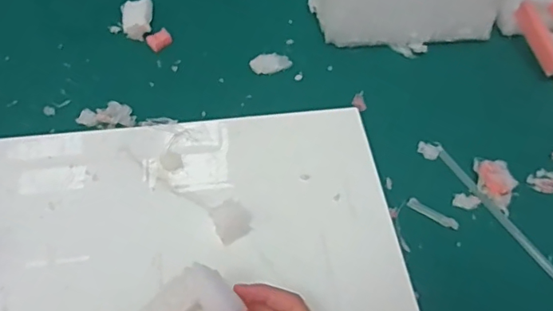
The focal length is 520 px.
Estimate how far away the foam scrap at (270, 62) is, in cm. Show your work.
Edges: (249, 65), (291, 62)
Real size ≈ 4.8 cm
Size in the image = √((291 - 249)² + (65 - 62)²) = 42 px
Depth = focal length × real size / size in the image = 520 × 4.8 / 42 = 59.4 cm
